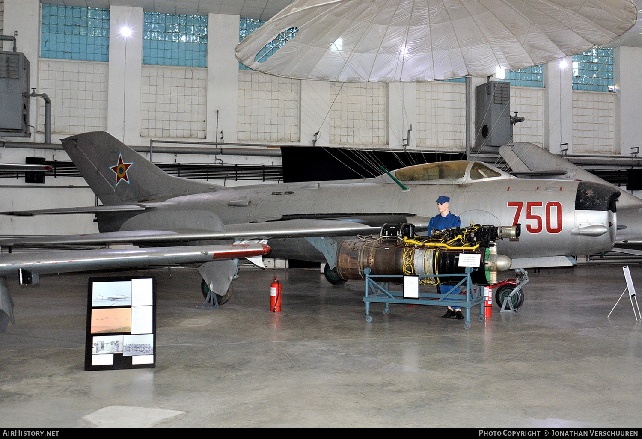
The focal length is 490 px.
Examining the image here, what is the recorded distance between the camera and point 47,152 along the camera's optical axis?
16562 millimetres

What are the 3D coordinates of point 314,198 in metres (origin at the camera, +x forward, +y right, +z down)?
(10.06, -0.14, -0.44)

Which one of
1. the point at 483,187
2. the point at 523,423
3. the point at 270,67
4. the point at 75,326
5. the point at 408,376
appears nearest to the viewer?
the point at 523,423

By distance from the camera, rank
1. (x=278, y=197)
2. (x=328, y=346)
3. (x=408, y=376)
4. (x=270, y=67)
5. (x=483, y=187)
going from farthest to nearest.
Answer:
1. (x=270, y=67)
2. (x=278, y=197)
3. (x=483, y=187)
4. (x=328, y=346)
5. (x=408, y=376)

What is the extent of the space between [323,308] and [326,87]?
463 inches

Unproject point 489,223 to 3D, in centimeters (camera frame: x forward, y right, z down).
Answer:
(828, 288, 7)

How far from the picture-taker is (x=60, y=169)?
16.5 metres

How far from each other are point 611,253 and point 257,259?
17.5m

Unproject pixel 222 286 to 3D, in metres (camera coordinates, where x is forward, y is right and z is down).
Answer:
(8.40, -1.70, 1.16)

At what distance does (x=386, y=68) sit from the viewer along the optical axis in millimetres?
13367

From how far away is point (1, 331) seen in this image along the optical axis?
5457 millimetres

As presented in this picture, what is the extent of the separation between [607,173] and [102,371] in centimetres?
2061

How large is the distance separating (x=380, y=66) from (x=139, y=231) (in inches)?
318

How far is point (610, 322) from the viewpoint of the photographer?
733cm

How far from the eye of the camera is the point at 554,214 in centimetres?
786

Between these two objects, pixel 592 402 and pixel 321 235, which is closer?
pixel 592 402

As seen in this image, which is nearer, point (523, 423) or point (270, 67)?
point (523, 423)

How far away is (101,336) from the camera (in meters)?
4.66

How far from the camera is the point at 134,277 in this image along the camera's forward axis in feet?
15.6

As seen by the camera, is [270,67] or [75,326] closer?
[75,326]

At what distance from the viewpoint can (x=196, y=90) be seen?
17797 millimetres

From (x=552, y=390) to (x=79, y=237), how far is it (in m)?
7.06

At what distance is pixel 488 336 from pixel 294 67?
891 centimetres
